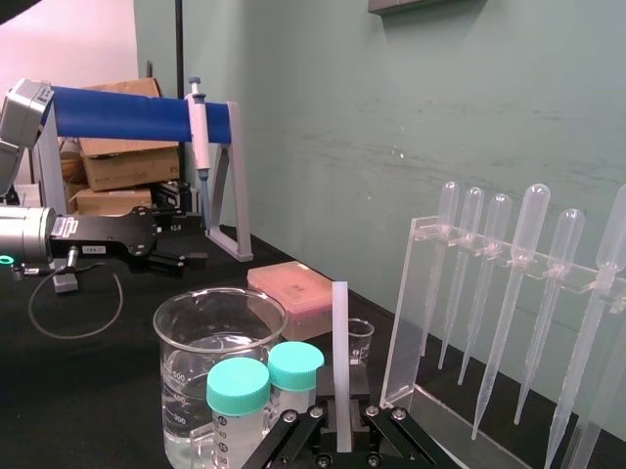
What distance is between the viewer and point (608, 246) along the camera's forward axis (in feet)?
0.732

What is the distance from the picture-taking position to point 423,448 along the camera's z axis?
0.422 feet

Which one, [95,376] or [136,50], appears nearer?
[95,376]

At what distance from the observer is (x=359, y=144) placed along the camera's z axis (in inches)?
37.61

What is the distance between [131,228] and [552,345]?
662mm

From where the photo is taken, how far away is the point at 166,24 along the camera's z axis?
1.957m

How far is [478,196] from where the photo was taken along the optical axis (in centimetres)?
28.0

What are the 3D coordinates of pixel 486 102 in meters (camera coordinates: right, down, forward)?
(0.305, -0.249, 0.687)

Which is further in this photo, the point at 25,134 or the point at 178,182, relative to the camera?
the point at 178,182

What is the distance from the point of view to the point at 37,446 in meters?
0.298

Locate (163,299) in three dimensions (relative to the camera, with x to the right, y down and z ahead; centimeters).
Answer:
(-21.5, 8.3, 53.9)

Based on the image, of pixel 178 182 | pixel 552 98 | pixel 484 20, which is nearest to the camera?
pixel 552 98

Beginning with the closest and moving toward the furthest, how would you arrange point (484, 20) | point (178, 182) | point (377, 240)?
point (484, 20)
point (377, 240)
point (178, 182)

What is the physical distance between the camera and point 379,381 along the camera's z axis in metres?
0.410

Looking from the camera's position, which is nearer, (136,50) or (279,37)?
(279,37)

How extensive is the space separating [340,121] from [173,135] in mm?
498

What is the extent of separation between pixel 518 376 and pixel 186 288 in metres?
0.584

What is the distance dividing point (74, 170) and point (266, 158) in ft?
4.175

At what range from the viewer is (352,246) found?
1.021 metres

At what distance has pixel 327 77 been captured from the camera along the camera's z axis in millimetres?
1021

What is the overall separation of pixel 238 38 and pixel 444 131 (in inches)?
38.16

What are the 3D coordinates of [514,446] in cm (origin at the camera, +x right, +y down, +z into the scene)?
(17.4, 18.1, 33.6)

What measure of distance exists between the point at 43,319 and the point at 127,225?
181mm
